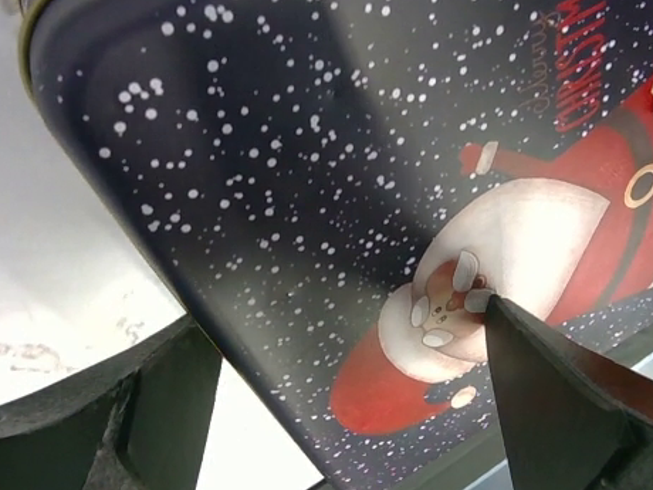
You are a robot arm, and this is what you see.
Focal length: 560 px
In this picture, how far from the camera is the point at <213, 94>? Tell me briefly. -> Maybe 85 millimeters.
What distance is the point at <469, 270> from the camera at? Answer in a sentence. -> The depth is 133 millimeters.
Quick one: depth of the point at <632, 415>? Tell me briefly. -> 69 millimeters from the camera.
